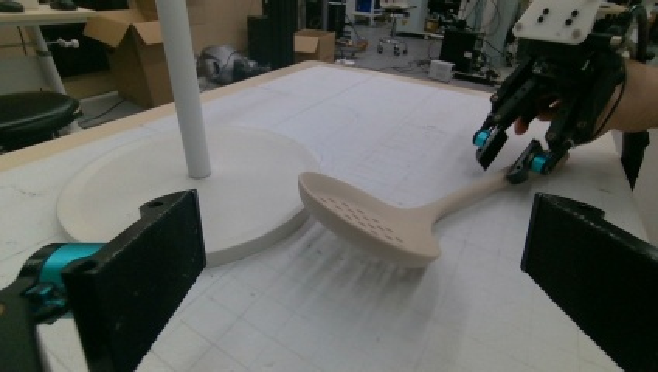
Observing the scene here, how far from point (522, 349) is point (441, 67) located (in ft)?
10.376

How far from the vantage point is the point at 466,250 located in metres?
0.245

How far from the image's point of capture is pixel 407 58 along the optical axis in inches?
138.43

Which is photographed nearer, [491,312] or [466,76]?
[491,312]

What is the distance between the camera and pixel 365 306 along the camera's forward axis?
0.199m

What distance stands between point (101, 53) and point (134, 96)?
385 mm

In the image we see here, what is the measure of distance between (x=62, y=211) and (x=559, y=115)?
40.0 centimetres

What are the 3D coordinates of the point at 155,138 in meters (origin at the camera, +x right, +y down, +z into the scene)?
(-0.179, -0.049, 0.347)

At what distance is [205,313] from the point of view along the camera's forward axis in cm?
18.8

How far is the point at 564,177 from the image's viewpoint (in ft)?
1.135

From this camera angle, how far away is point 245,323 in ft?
0.606

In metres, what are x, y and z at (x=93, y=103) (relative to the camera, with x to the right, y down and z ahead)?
(-1.526, -0.540, 2.167)

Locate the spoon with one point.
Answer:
[373, 225]

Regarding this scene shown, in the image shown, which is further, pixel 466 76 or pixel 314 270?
pixel 466 76

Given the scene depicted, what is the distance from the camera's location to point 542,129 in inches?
17.97

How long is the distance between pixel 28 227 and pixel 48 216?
15 mm

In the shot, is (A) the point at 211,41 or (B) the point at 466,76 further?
(B) the point at 466,76

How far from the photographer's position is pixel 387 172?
1.101ft
